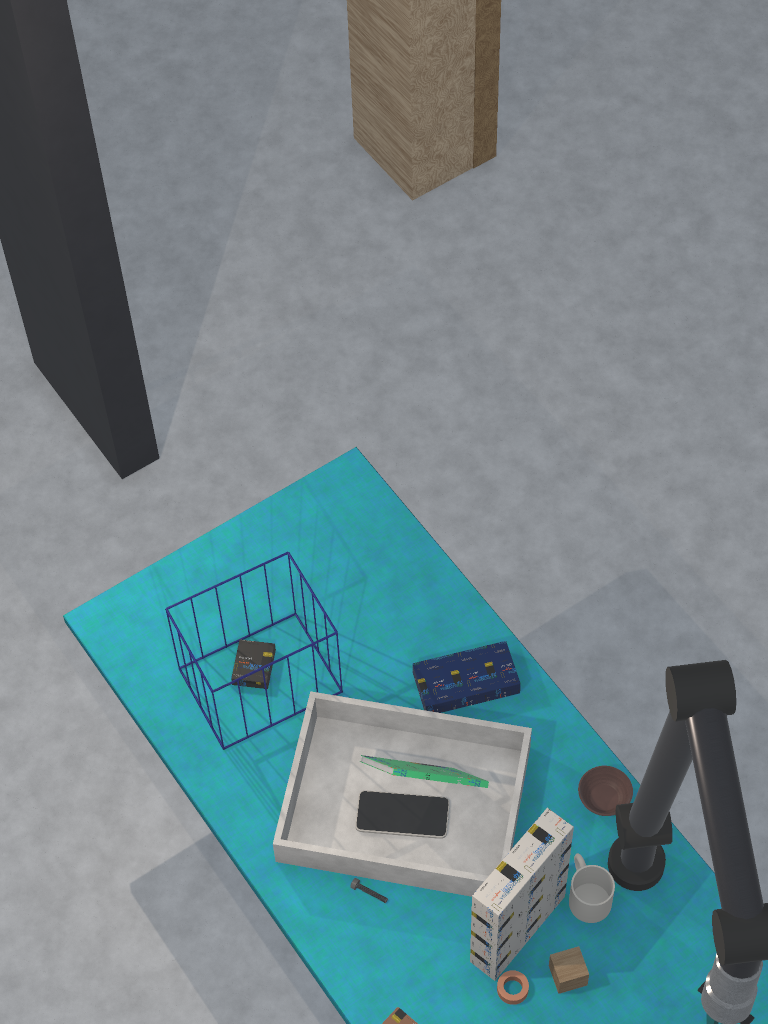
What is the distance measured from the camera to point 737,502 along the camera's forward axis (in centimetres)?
477.0

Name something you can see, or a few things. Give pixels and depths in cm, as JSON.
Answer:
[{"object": "bowl", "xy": [604, 790], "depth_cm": 362.5}, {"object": "box", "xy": [252, 660], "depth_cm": 376.1}]

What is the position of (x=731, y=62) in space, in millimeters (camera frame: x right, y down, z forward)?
(940, -1215, 5546)

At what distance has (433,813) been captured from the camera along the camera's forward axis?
360.1cm

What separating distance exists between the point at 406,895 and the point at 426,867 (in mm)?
85

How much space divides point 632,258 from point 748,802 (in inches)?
59.47

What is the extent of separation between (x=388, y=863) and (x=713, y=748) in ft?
2.942

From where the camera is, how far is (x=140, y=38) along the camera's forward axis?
222.44 inches

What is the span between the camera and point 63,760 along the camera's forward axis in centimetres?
444.6

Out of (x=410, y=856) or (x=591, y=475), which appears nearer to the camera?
(x=410, y=856)

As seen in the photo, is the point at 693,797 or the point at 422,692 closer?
the point at 422,692

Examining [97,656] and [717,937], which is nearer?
[717,937]

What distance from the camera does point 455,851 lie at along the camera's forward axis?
140.52 inches

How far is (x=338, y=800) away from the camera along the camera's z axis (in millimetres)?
3628

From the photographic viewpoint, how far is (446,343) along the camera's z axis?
16.552ft

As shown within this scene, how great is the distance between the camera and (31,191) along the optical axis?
4167mm

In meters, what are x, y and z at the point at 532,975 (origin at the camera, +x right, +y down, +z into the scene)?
(0.250, 0.779, 3.446)

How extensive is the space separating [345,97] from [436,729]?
2.384 m
